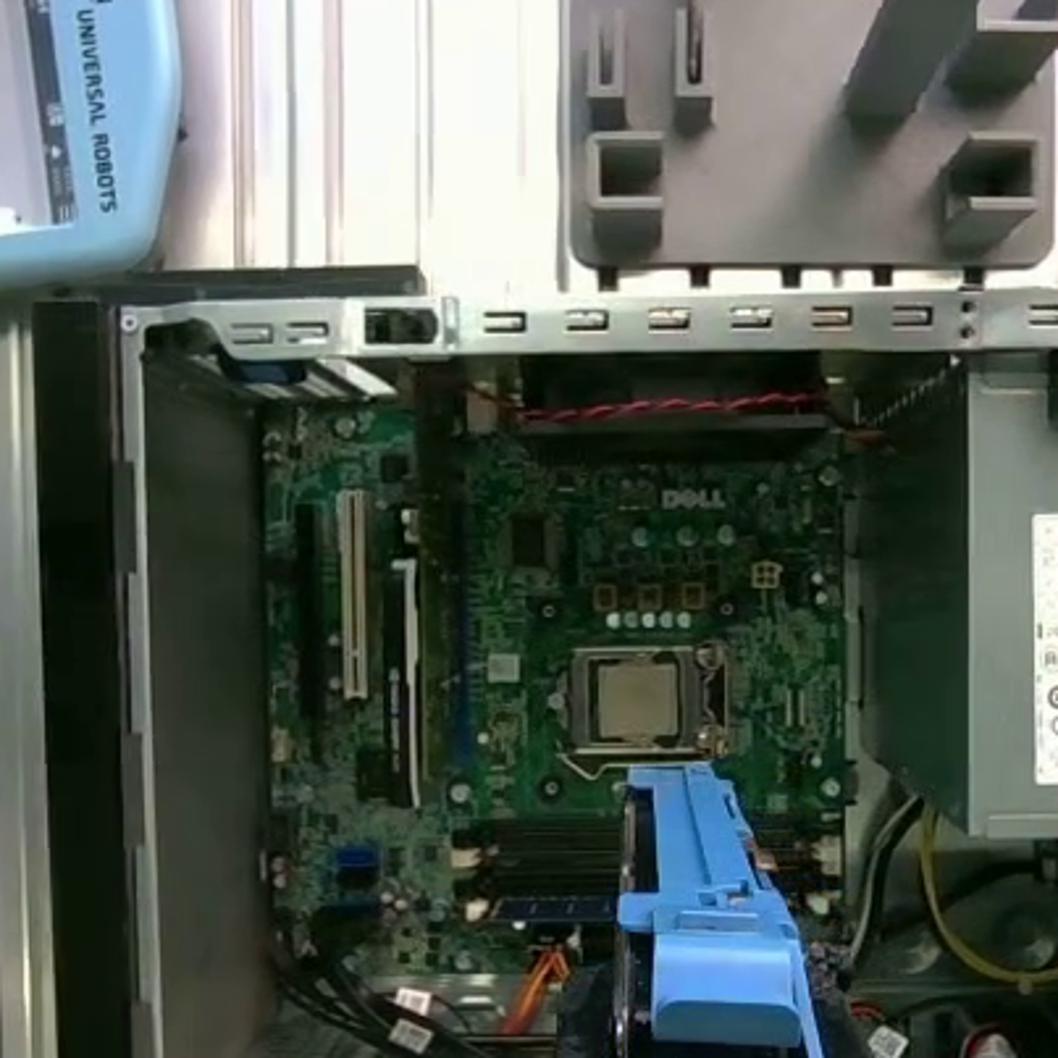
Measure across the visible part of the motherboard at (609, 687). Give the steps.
Real size ~ 24.2 cm
Edge pixels: (270, 690), (843, 685)
Size in pixels = sqrt((843 - 270)**2 + (690 - 685)**2) = 573 px
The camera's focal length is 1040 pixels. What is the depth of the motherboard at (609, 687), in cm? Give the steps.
Depth = focal length * real size / size in pixels = 1040 * 24.2 / 573 = 43.9 cm
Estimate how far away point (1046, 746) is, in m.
0.30
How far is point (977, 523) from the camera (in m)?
0.30
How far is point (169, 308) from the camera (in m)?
0.28
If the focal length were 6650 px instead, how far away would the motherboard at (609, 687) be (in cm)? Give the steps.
Depth = focal length * real size / size in pixels = 6650 * 24.2 / 573 = 280.9 cm
